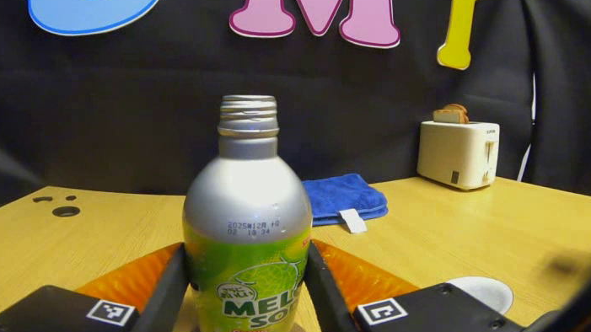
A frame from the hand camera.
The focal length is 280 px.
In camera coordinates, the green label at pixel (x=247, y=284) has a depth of 10.0 cm.
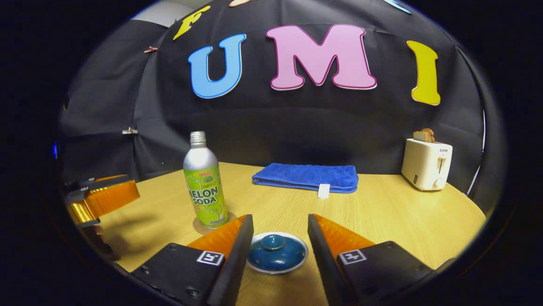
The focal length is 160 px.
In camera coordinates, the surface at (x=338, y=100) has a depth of 47.3 cm.
